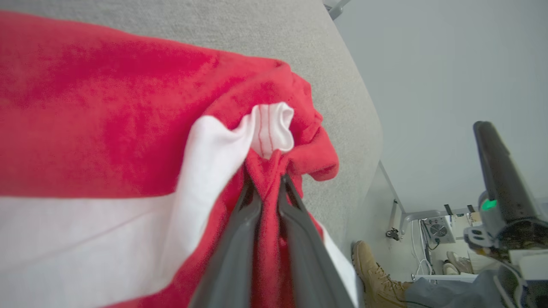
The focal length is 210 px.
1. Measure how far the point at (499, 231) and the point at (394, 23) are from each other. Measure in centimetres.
107.8 cm
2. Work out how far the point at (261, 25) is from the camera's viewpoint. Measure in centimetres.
21.6 cm
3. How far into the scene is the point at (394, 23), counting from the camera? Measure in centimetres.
94.3 cm
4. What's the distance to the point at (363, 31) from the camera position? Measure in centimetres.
101.9 cm
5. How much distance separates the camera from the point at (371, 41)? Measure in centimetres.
102.1 cm
